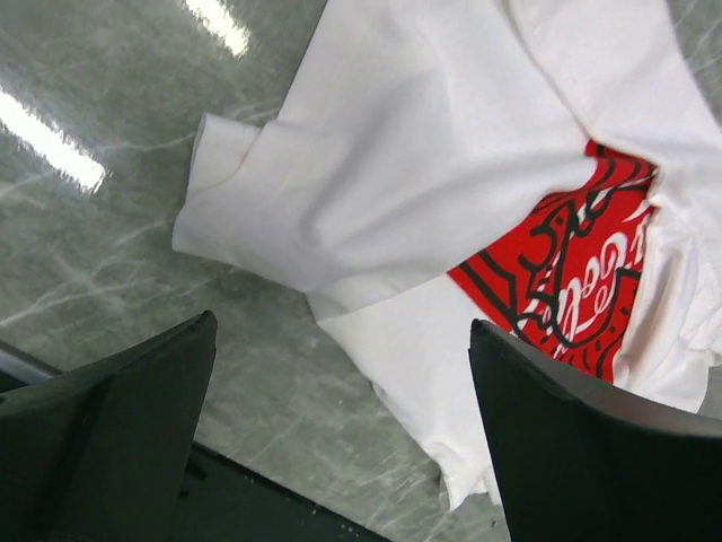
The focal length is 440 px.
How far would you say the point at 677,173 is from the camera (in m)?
0.375

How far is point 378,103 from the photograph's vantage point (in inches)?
10.07

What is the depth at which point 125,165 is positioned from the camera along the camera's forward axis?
0.219m

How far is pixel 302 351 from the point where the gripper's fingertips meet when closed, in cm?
16.2

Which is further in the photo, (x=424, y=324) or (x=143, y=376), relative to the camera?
(x=424, y=324)

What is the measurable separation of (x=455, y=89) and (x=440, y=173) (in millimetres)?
51

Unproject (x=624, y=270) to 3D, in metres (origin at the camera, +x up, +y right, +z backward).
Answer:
(0.003, 0.246, -0.406)

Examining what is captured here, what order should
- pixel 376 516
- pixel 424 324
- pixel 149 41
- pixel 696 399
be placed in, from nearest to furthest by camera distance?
pixel 149 41 < pixel 424 324 < pixel 376 516 < pixel 696 399

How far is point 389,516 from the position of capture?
0.416 meters

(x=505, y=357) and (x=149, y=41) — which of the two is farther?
(x=149, y=41)

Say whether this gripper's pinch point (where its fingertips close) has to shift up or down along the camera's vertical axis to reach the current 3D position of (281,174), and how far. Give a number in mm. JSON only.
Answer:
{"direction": "up", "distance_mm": 74}

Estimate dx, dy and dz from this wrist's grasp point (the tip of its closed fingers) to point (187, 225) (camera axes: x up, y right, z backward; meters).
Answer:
(0.044, -0.088, -0.093)

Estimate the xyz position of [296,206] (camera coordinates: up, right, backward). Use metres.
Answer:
(0.040, -0.037, -0.261)

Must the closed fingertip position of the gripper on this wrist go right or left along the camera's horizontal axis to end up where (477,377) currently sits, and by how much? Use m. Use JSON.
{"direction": "right", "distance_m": 0.043}

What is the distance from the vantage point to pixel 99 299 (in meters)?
0.239

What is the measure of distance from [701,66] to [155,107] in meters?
0.401

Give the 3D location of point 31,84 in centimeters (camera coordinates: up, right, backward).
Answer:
(8.4, -14.5, -19.3)

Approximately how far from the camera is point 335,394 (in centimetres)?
33.1

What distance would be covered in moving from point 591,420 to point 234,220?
0.713ft

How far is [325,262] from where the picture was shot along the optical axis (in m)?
0.284

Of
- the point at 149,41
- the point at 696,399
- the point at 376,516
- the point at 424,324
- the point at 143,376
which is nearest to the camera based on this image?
the point at 143,376

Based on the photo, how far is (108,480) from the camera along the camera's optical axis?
8.7 centimetres

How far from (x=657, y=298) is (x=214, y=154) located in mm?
438

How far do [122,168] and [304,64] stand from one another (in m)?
0.107

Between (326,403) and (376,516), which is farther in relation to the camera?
(376,516)

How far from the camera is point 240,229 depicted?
255 millimetres

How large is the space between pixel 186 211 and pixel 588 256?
0.323 metres
